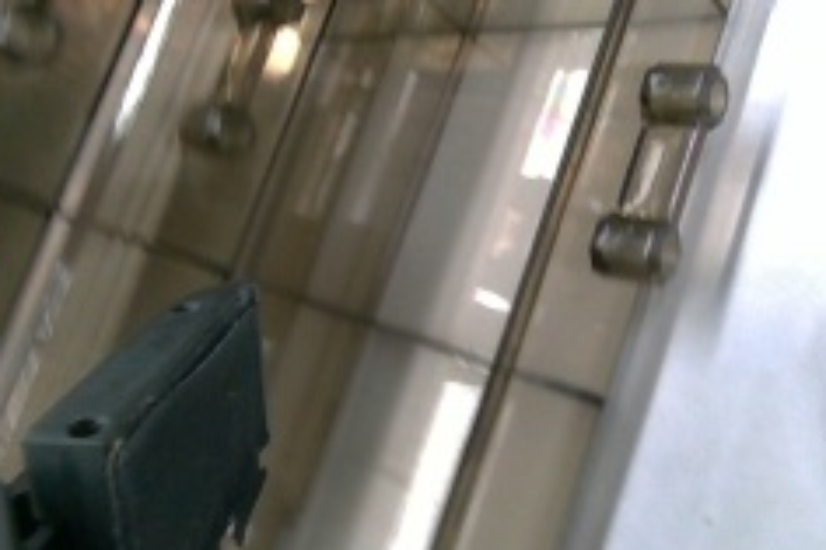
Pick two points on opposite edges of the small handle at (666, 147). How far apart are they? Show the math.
Physical span ≈ 3.5 cm
Edges: (627, 276), (692, 65)
Apparent span = sqrt((692 - 627)^2 + (276 - 65)^2) = 221 px
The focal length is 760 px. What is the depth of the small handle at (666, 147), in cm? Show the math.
Distance = focal length * physical span / apparent span = 760 * 3.5 / 221 = 12.0 cm
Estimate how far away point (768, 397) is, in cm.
11.3
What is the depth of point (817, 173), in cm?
11.9
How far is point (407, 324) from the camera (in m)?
0.167
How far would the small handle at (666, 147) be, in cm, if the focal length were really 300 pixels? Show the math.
Distance = focal length * physical span / apparent span = 300 * 3.5 / 221 = 4.8 cm
